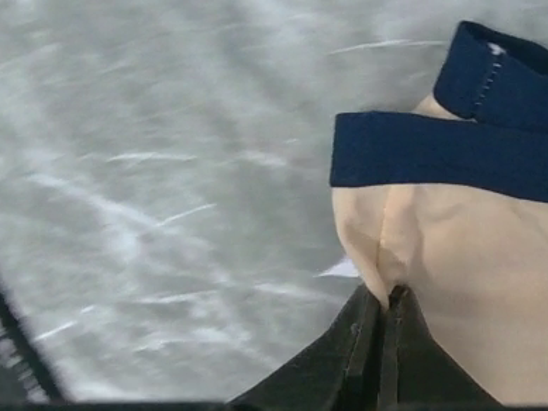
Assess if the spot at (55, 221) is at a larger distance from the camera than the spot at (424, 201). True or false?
True.
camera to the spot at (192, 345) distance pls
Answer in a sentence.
It's about 18.4 centimetres away.
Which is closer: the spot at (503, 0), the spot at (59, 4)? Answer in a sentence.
The spot at (503, 0) is closest.
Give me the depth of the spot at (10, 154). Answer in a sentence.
The spot at (10, 154) sits about 17.7 centimetres away.
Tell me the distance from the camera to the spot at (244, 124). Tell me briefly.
Looks like 14.7 centimetres.
